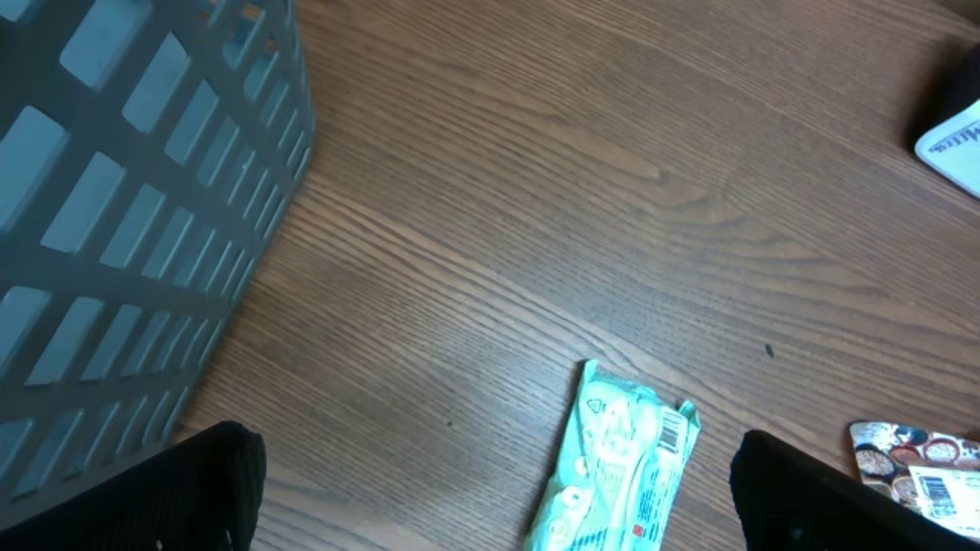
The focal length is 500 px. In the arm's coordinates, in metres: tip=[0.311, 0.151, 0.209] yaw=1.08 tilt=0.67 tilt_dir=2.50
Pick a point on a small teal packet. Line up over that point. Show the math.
Small teal packet: pixel (628, 444)
Going straight down, the gripper lands at: (447, 401)
Gap right in the image ≈ 0.106 m
Gap up in the image ≈ -0.023 m
Image right, in the arm's axes = (cos(yaw), sin(yaw)) = (cos(1.08), sin(1.08)) = (0.471, 0.882)
Image up, in the arm's axes = (-sin(yaw), cos(yaw)) = (-0.882, 0.471)
Move = gap right * image right + gap up * image up = 0.106 * (0.471, 0.882) + (-0.023) * (-0.882, 0.471) = (0.070, 0.083) m
New position = tip + move = (0.311, 0.151) + (0.070, 0.083) = (0.381, 0.234) m
Length of the move = sqrt(0.070^2 + 0.083^2) = 0.109 m
Already lined up (within 0.02 m)? 0.109 >= 0.02, so no
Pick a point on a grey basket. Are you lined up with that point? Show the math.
Grey basket: pixel (158, 107)
Going straight down, the gripper lands at: (447, 401)
Gap right in the image ≈ -0.090 m
Gap up in the image ≈ 0.087 m
Image right, in the arm's axes = (cos(yaw), sin(yaw)) = (cos(1.08), sin(1.08)) = (0.471, 0.882)
Image up, in the arm's axes = (-sin(yaw), cos(yaw)) = (-0.882, 0.471)
Move = gap right * image right + gap up * image up = -0.090 * (0.471, 0.882) + 0.087 * (-0.882, 0.471) = (-0.119, -0.038) m
New position = tip + move = (0.311, 0.151) + (-0.119, -0.038) = (0.192, 0.113) m
Length of the move = sqrt((-0.119)^2 + (-0.038)^2) = 0.125 m
Lined up (within 0.02 m)? 0.125 >= 0.02, so no
